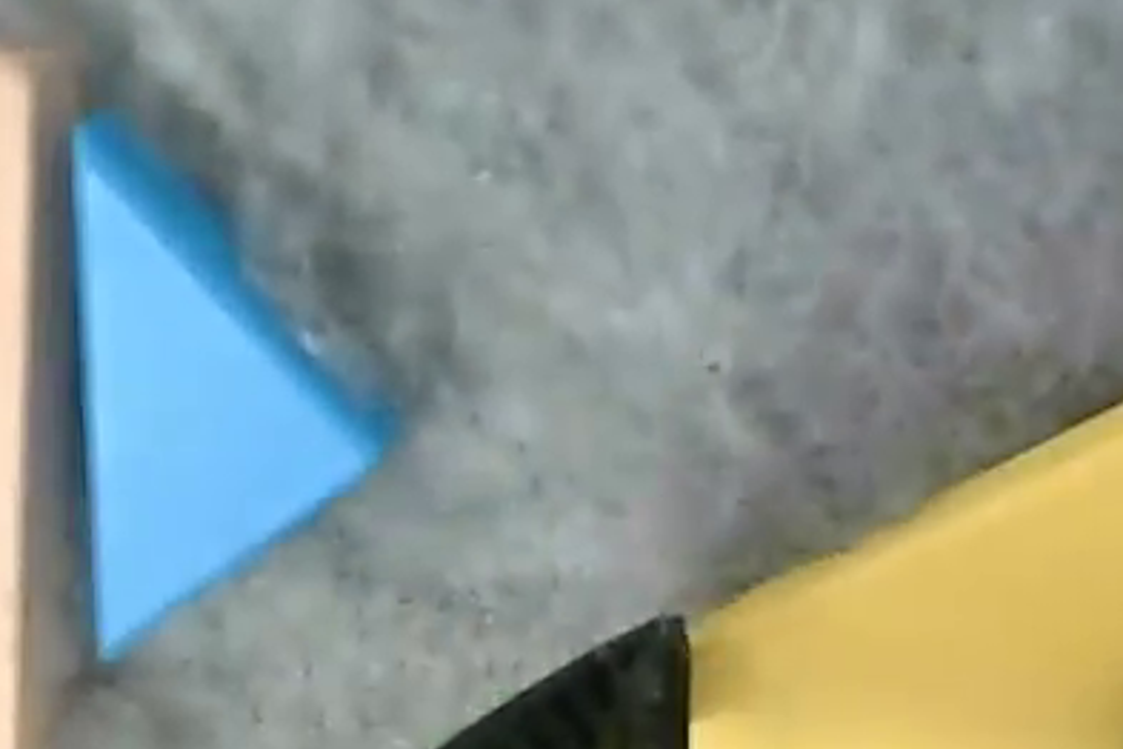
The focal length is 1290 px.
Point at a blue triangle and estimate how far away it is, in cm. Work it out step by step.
Position in the image: (181, 410)
Edge pixels: (83, 386), (323, 375)
Span in pixels = sqrt((323 - 83)**2 + (386 - 375)**2) = 240 px
Physical span ~ 1.9 cm
Depth = focal length * physical span / span in pixels = 1290 * 1.9 / 240 = 10.2 cm
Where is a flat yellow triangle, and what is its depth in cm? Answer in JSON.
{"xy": [978, 741], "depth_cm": 11.8}
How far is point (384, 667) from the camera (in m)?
0.127
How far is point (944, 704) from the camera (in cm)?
11.7
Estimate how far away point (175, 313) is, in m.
0.104
